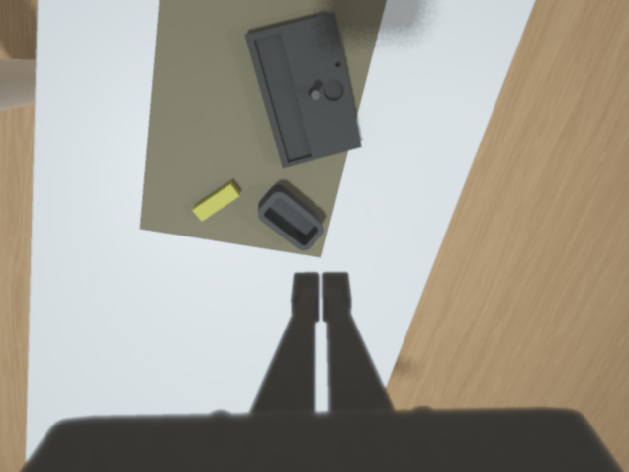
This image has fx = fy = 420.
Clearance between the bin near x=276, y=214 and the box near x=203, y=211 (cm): 2.7 cm
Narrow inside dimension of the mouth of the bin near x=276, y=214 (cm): 3.1 cm
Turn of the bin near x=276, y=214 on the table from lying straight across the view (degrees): 42 degrees
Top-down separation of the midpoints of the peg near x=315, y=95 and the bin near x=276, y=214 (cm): 15.7 cm
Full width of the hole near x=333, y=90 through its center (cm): 2.4 cm
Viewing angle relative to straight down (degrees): 23 degrees
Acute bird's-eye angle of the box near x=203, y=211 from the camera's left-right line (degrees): 33 degrees
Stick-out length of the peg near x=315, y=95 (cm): 3.9 cm
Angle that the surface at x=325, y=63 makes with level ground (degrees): 0 degrees
